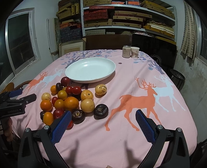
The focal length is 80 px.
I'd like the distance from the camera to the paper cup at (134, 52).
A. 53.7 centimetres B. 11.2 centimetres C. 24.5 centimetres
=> A.
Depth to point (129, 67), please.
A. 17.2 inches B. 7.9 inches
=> A.
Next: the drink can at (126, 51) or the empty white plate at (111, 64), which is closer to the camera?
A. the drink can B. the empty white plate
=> B.
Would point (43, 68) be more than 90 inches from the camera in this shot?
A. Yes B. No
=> B.
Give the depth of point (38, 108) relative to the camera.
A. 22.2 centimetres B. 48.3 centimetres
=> A.
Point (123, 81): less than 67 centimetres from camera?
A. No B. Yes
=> B.
